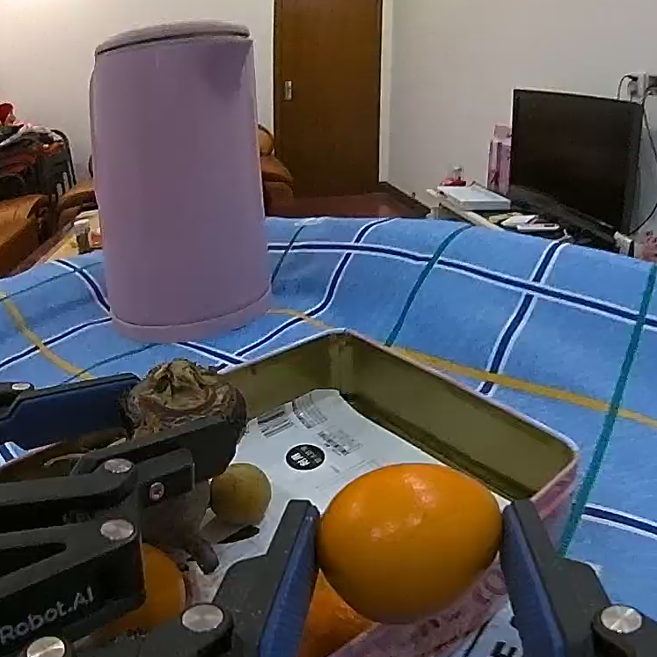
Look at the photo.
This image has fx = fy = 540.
- the orange fruit at 407,537 width, estimated: 1.5 inches
- the tall lilac kettle at 172,89 distance from lens: 11.4 inches
